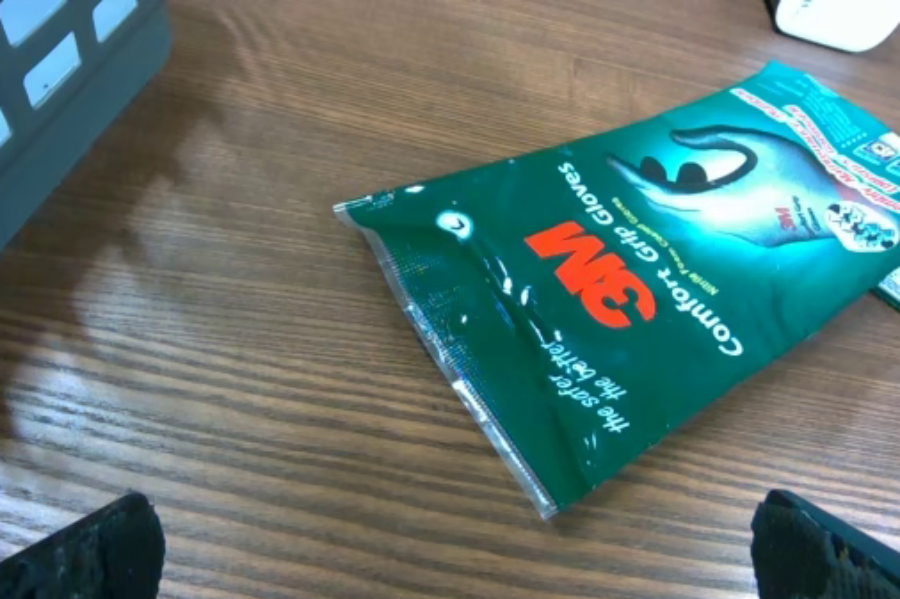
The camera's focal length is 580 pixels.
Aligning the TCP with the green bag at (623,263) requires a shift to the right.
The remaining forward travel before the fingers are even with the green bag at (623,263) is 14.9 centimetres.
